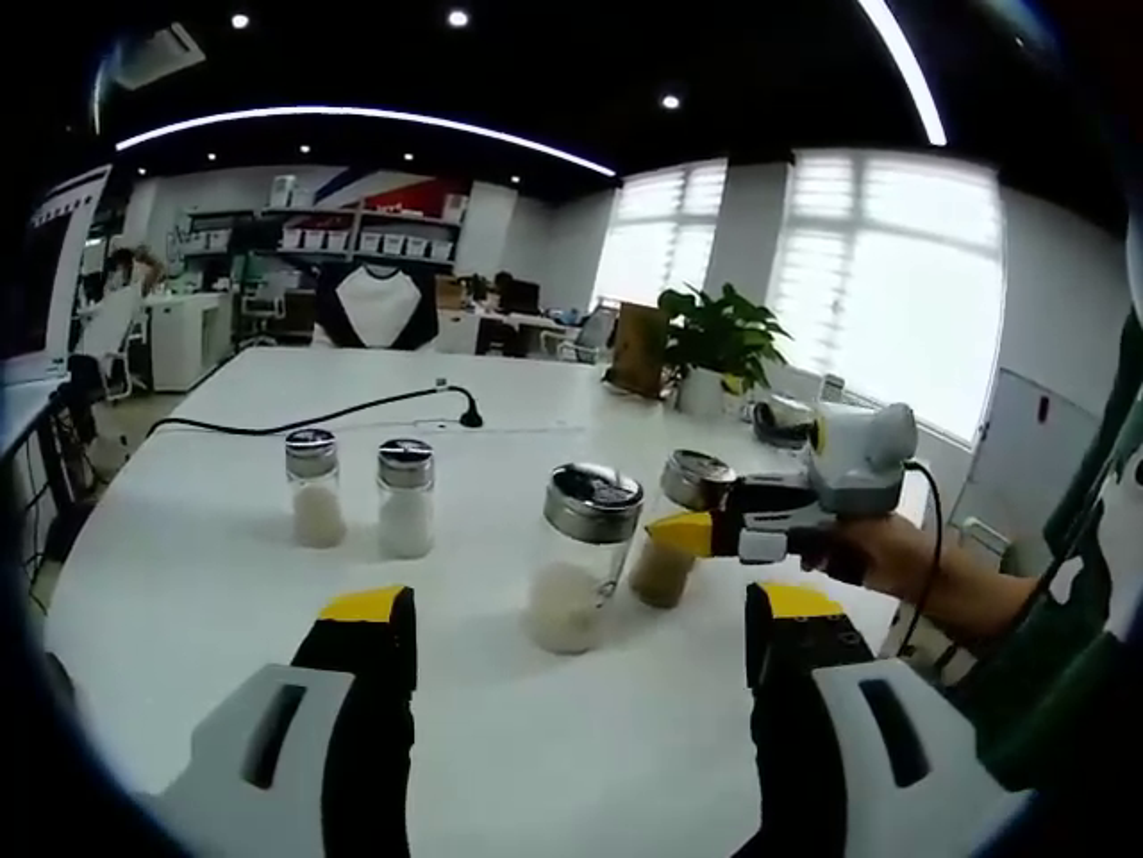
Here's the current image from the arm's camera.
Input: A vertical line sweeps across the photo from right to left. Which does it reach last, the seasoning bottle at (311,447) or the larger jar at (593,504)?
Output: The seasoning bottle
Input: If the image were flipped vertically, which would be further left, the seasoning bottle at (311,447) or the potted plant at (720,338)?
Output: The seasoning bottle
Input: Someone ordered these by distance from the lens, farthest first: the potted plant at (720,338), then the seasoning bottle at (311,447). Is that correct or wrong?
Output: Correct
Input: Advising a photographer using on-camera flash on two matching objects: which risks being underexposed, the larger jar at (593,504) or the potted plant at (720,338)?
Output: The potted plant
Input: Picture a shutter sliding down over the image from the top. Which gets covered first: the potted plant at (720,338) or the larger jar at (593,504)?
Output: The potted plant
